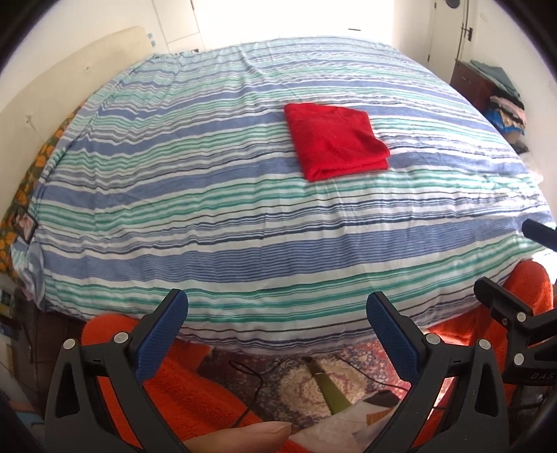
Taking depth into account, what's the distance between the spot at pixel (237, 255) and the spot at pixel (125, 90) in millimetres? Reply in plain English.
About 1023 millimetres.
Taking depth into account, what's the distance between the spot at pixel (228, 346) and the spot at pixel (388, 146) in millimetres? Reply in plain English.
About 518 millimetres.
Taking depth into account, what's the distance between the spot at pixel (249, 317) and the spot at pixel (280, 124) in millimetres? Reply in plain English.
About 449 millimetres.
The spot at pixel (280, 124) and the spot at pixel (237, 255): which is further from the camera? Reply in plain English.
Probably the spot at pixel (280, 124).
What distance separates the spot at pixel (125, 90) from the camera in millimetres? Reply in plain English.
Its depth is about 668 millimetres.
Estimate the camera's range to the spot at pixel (228, 346). Answer in millimetres. Reply in plain English.
It's roughly 270 millimetres from the lens.
